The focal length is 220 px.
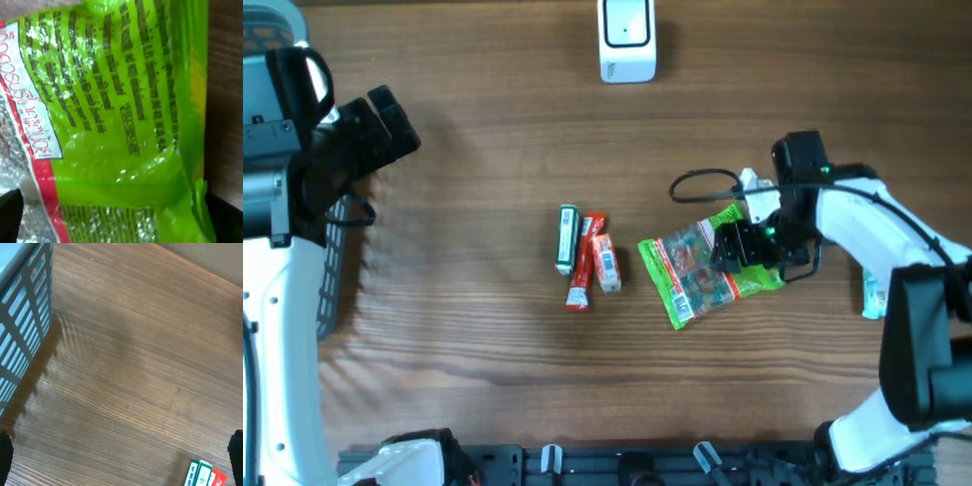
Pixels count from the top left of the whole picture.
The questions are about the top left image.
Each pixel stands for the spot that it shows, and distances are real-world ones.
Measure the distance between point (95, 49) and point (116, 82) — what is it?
0.012 m

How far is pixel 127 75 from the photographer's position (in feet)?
0.229

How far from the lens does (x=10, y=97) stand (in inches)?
3.22

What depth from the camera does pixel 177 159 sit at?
78mm

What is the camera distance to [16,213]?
0.283 ft

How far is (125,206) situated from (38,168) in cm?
4.0

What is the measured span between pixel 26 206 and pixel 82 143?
0.046 m

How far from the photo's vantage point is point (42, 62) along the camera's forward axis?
0.073m

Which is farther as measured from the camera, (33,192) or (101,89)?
(33,192)

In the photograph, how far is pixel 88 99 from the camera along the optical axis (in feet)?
0.245

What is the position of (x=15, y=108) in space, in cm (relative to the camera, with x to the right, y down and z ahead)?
(-4.1, -0.5, 8.3)

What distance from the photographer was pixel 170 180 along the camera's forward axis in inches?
3.19

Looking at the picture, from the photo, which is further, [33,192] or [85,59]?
[33,192]

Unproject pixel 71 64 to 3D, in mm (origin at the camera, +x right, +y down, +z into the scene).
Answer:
(-16, -19, 70)

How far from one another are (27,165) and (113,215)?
0.041m

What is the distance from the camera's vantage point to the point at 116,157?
82 mm
